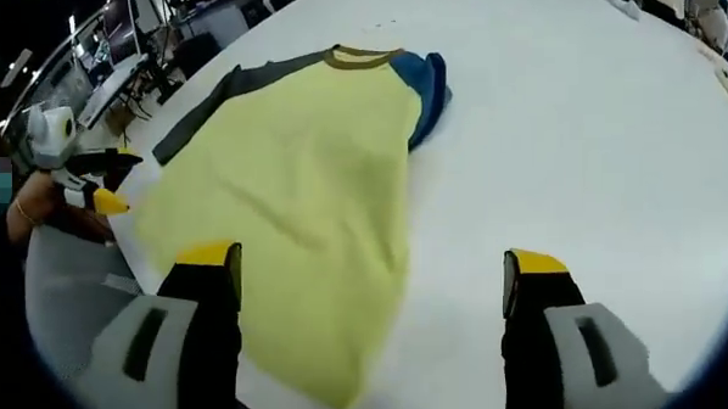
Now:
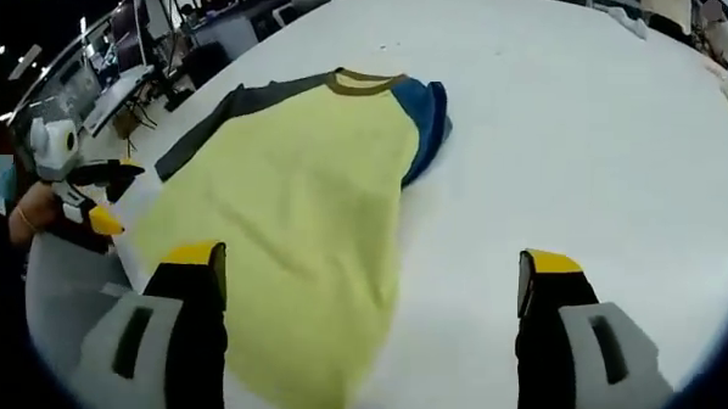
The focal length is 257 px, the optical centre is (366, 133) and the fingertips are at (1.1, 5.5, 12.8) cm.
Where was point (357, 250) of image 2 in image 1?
[366, 212]
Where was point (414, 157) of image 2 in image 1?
[417, 122]
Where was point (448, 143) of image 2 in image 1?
[449, 110]
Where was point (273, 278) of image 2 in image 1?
[281, 251]
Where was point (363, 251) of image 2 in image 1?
[372, 213]
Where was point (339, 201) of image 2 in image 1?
[345, 168]
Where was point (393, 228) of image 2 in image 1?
[402, 189]
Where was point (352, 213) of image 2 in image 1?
[359, 178]
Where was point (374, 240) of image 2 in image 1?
[383, 203]
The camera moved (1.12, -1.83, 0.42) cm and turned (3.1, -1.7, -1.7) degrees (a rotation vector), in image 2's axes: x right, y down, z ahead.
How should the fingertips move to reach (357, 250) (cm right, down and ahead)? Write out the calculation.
Match in image 1: (366, 212)
Lens distortion: too large to triangulate
Estimated depth ≈ 19.4 cm
Right of the camera ≈ -0.8 cm
Down from the camera ≈ 9.5 cm
From the fingertips = (right, down, depth) - fingertips = (-0.8, 9.5, 19.4) - (1.1, 5.5, 12.8) = (-1.9, 4.0, 6.6) cm
If I closed now, would that point be between the fingertips? no
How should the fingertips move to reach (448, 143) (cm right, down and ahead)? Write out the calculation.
Match in image 1: (449, 110)
Lens distortion: small
With the camera's turn undone = (449, 110) rotated by (-3.1, 1.7, 1.7) degrees = (458, 126)
Disparity in y = 126 - 143 = -17 px
Pixels from centre = 126 - 133 = -7 px
Depth = (focal length · move down - pixels from centre · move ahead) / disparity = (257 · (-1.83) - (-7) · 0.42) / (-17) = (-470.31 - (-2.94)) / (-17) = -467.37 / (-17) = 27.5 cm
Right of the camera ≈ 9.0 cm
Down from the camera ≈ 1.1 cm
From the fingertips = (right, down, depth) - fingertips = (9.0, 1.1, 27.5) - (1.1, 5.5, 12.8) = (7.9, -4.4, 14.7) cm
If I closed now, would that point be between the fingertips? no
